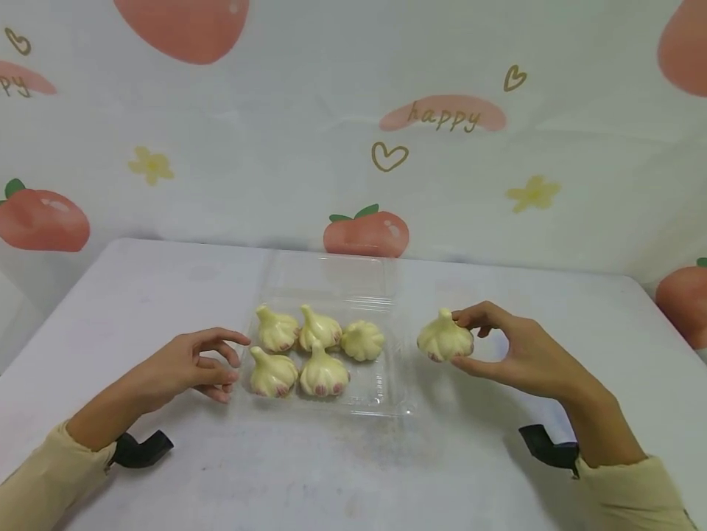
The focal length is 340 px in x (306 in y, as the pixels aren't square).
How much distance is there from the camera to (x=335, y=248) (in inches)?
25.59

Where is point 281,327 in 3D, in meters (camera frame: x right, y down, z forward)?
(-0.098, 0.094, 0.462)

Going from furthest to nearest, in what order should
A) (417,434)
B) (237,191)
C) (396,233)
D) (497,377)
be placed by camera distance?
(396,233) → (237,191) → (417,434) → (497,377)

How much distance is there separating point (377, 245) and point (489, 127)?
0.883 ft

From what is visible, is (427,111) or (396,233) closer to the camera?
(427,111)

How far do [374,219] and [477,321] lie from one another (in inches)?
10.82

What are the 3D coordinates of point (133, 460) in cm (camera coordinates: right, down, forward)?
(-22.0, 21.7, 32.1)

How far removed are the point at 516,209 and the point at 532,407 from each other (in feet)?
1.059

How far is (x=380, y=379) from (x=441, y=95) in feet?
1.382

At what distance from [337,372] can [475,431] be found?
0.190 meters

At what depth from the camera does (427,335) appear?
0.424 meters

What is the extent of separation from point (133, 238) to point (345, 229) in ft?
1.383

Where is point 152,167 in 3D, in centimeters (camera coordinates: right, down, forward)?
(-31.7, -17.3, 51.0)

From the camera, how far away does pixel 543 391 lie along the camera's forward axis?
37.5cm

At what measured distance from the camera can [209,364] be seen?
0.406 metres

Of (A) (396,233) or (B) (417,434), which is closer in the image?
(B) (417,434)

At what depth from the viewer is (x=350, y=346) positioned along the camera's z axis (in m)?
0.473

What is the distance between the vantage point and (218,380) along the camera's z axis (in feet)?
1.225

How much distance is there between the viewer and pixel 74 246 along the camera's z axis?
60.9cm

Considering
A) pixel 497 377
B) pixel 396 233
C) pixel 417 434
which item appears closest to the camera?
pixel 497 377

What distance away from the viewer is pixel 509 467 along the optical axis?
423 millimetres

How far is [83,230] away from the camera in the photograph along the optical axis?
595mm
